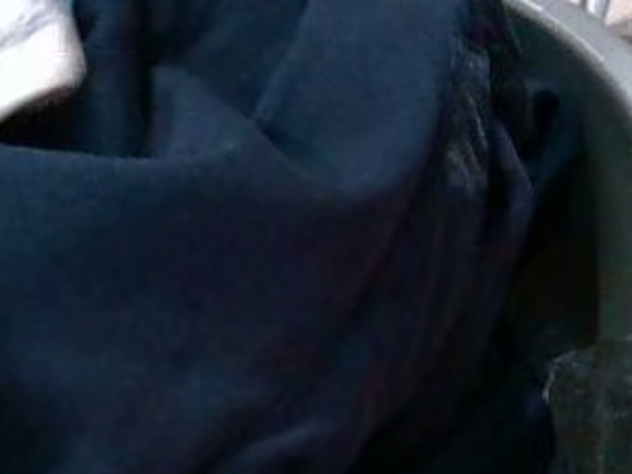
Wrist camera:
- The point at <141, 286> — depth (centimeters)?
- 16.1 centimeters.
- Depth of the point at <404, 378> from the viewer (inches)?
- 7.6 inches.
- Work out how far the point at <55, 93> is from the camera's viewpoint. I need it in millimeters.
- 175 millimeters.
